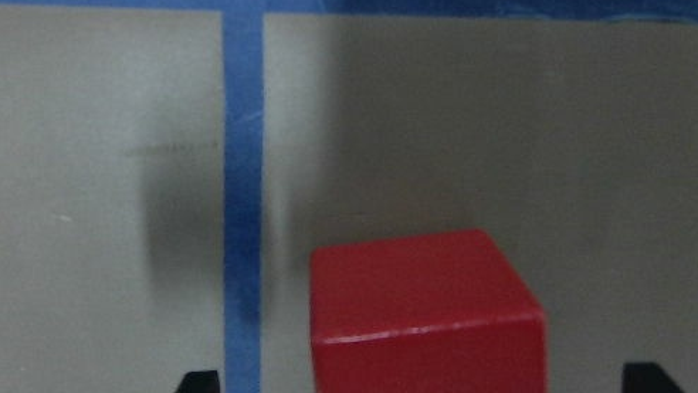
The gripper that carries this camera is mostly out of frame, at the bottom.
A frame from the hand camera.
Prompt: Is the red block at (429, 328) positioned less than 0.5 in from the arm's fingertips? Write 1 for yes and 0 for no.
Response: 0

